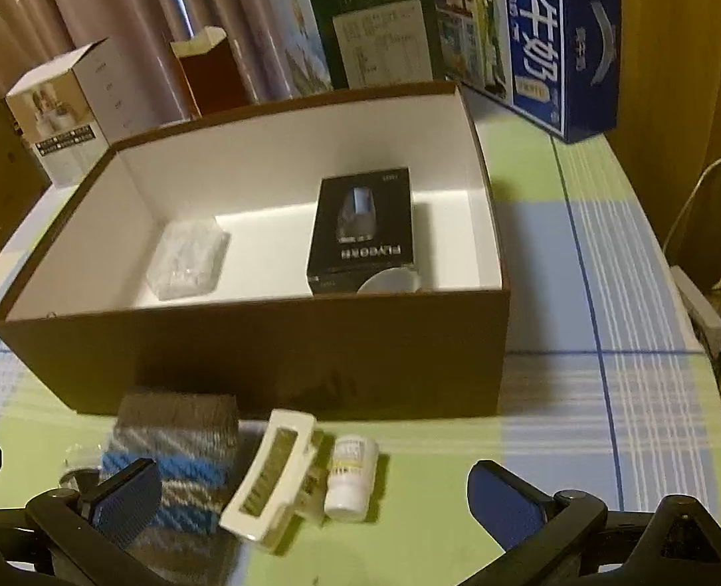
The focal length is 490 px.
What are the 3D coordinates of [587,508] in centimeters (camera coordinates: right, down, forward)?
(4.4, 3.9, 8.0)

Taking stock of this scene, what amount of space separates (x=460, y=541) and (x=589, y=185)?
0.356 meters

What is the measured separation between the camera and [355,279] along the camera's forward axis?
354 millimetres

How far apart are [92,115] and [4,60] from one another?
4.440ft

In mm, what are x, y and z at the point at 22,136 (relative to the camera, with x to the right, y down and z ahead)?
(-999, -507, 1195)

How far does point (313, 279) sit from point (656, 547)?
30.8 cm

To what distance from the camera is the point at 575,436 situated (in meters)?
0.284

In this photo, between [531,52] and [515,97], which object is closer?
[531,52]

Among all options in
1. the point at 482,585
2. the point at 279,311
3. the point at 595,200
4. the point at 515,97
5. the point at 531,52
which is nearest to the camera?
the point at 482,585

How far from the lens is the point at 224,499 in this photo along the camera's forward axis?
0.863 ft

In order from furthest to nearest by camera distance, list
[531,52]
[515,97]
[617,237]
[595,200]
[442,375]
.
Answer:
[515,97], [531,52], [595,200], [617,237], [442,375]

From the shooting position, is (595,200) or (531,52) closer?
(595,200)

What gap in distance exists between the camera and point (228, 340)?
26.3 centimetres

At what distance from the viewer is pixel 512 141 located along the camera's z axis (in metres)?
0.518

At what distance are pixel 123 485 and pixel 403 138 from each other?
0.388 m

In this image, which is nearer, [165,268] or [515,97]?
[165,268]

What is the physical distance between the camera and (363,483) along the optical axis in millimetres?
266

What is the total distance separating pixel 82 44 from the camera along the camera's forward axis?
4.202 ft

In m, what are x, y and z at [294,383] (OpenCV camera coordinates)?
(-0.039, 0.054, 0.290)

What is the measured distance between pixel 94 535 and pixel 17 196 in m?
1.477

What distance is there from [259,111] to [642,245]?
13.95 inches

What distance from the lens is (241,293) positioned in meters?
0.420

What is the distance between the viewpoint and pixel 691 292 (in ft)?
2.044
